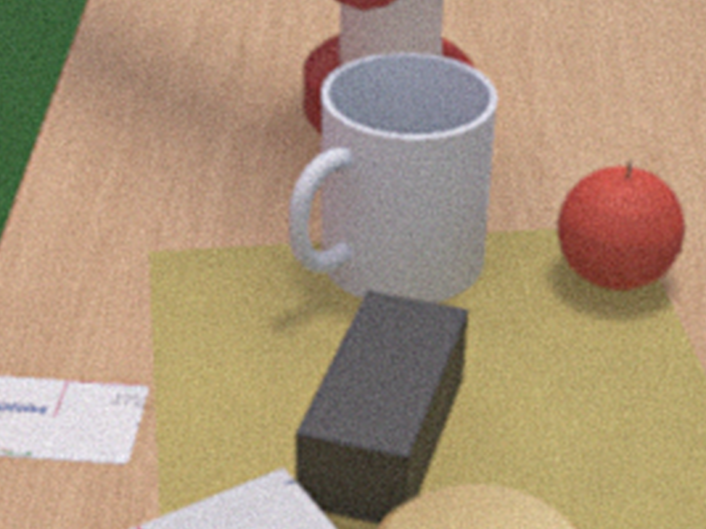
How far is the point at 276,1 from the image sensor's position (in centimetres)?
108.8

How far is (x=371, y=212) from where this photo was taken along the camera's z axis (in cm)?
77.7

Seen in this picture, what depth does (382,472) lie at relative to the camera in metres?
0.656

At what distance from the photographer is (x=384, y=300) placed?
735 mm
